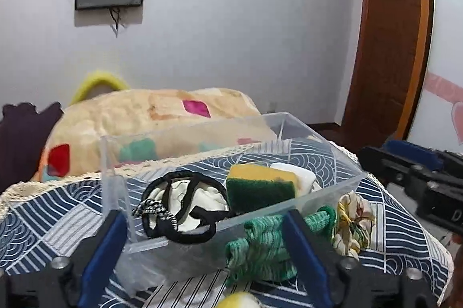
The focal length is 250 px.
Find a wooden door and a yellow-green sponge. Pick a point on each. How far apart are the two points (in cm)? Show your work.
Wooden door: at (389, 31), depth ≈ 143.2 cm
Yellow-green sponge: at (261, 185), depth ≈ 21.2 cm
Offset in the image plane ≈ 179.6 cm
Depth offset = 143.2 - 21.2 = 122.0 cm
Straight-line distance = sqrt(offset in the image plane^2 + depth offset^2) = sqrt(179.6^2 + 122.0^2) = 217.1 cm
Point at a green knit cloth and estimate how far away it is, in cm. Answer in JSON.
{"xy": [261, 245], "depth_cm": 16.1}
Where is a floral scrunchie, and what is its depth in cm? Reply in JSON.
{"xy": [352, 222], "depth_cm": 19.4}
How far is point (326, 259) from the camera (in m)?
0.072
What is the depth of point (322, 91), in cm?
202.8
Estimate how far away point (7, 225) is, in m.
0.224
